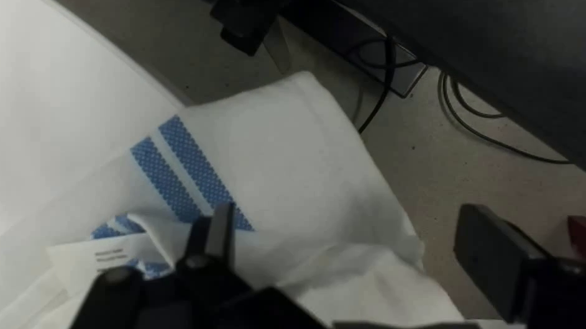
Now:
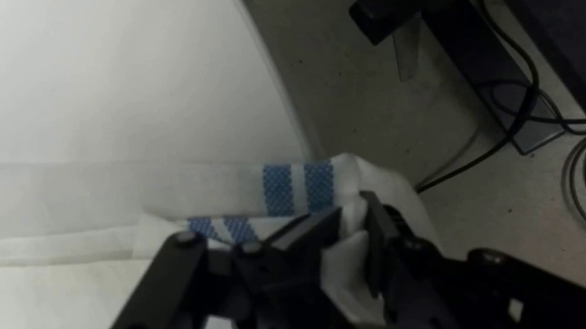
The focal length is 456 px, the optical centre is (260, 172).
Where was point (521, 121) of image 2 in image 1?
[390, 70]
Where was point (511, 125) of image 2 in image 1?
[384, 76]
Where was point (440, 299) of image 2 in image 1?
on the gripper
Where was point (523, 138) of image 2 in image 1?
[398, 83]
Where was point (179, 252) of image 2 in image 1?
moved
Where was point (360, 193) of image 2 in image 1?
moved
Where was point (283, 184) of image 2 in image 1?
moved
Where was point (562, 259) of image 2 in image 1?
[468, 171]
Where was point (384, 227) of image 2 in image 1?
moved
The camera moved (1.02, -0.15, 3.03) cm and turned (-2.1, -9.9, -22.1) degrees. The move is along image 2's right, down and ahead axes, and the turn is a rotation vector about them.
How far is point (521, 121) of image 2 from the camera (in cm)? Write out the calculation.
Match in image 1: (390, 70)
Lens distortion: small
Without the rotation = (390, 70) rotated by (2.1, 9.9, 22.1) degrees = (516, 121)
Shift in x = 516 - 521 = -5 px, too small to triangulate
Depth by eye ≈ 78.3 cm
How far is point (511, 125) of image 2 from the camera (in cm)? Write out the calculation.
Match in image 1: (384, 76)
Lens distortion: small
Without the rotation = (384, 76) rotated by (2.1, 9.9, 22.1) degrees = (506, 125)
Shift in x = 506 - 511 = -5 px, too small to triangulate
Depth by eye ≈ 79.1 cm
